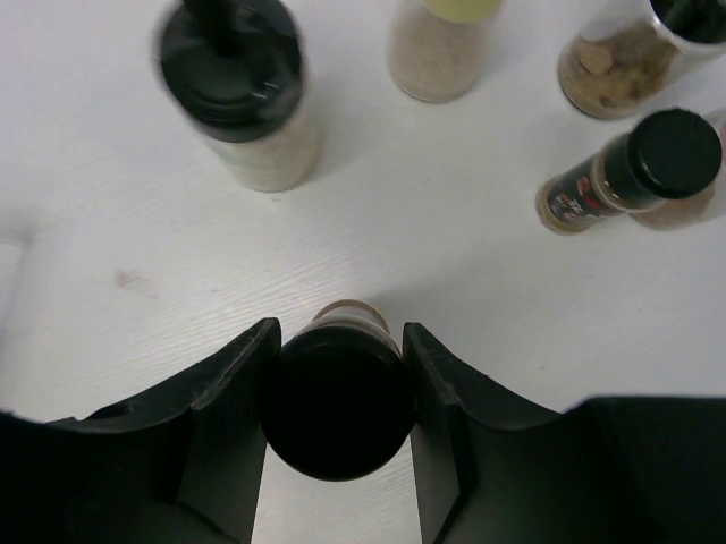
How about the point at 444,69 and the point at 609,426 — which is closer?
the point at 609,426

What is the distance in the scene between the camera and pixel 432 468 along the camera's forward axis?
88mm

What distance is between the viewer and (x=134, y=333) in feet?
0.91

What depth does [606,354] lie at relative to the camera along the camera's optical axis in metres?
0.28

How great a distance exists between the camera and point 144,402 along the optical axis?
0.08 metres

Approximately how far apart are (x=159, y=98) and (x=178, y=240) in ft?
0.31

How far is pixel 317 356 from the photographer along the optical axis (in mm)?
109

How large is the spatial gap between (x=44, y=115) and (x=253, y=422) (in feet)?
0.94

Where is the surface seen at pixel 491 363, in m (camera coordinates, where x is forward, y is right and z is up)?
(0.282, 0.085, -0.053)

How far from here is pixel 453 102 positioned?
0.956 feet

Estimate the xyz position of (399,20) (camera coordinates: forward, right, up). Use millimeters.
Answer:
(259, 25, 152)

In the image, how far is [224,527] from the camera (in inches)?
3.51

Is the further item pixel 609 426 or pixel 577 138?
pixel 577 138

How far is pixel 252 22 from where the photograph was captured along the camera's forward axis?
0.18m

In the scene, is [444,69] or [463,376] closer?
[463,376]

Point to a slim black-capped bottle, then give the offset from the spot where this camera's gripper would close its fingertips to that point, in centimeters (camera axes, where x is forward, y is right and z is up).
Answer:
(337, 397), offset (-4.1, 0.0, -1.2)

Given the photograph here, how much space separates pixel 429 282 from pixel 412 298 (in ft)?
0.05

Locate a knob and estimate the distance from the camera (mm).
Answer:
[238, 91], 178 mm
